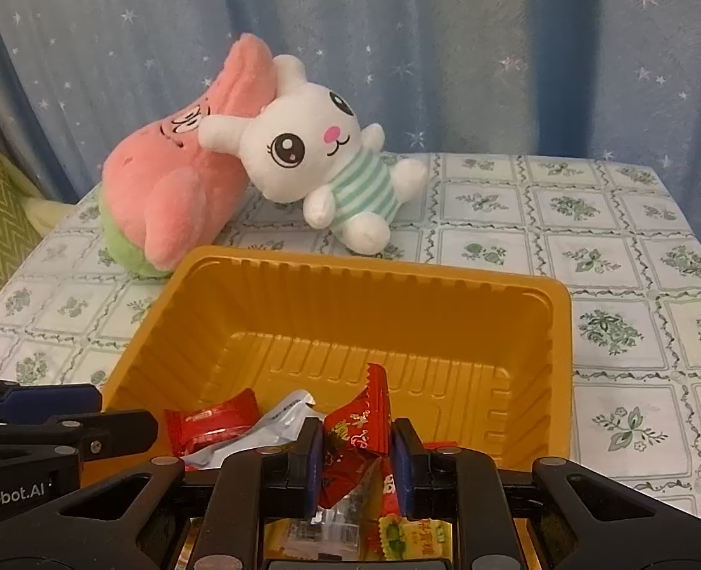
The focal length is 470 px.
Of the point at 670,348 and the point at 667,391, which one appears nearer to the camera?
the point at 667,391

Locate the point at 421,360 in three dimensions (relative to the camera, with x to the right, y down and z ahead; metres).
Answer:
(0.049, 0.052, 0.323)

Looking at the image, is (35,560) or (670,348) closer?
(35,560)

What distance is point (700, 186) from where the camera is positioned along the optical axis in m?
0.530

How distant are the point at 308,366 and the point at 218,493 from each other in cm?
26.0

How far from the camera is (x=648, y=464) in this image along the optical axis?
0.240 meters

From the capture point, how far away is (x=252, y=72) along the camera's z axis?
1.236 ft

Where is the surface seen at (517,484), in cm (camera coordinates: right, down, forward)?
(3.3, 3.9, 8.4)

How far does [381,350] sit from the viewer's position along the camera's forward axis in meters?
0.332

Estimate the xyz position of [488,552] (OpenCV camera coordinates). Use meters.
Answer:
(0.020, 0.038, 0.058)

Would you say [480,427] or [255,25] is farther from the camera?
[255,25]

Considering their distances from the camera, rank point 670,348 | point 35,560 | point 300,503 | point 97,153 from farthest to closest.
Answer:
point 97,153, point 670,348, point 300,503, point 35,560

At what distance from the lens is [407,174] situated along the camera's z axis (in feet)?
1.383

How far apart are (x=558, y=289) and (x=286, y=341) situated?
0.647 ft

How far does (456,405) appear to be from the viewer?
294 mm

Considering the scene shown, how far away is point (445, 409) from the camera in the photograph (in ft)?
0.966

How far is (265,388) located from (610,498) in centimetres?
27.8

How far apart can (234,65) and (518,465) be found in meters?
0.376

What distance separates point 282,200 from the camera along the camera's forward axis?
0.395 m

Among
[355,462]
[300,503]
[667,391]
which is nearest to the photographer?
[300,503]

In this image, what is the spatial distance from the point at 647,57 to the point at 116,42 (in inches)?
33.75

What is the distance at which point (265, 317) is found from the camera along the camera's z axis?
35.0cm

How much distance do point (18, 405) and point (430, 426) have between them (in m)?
0.234
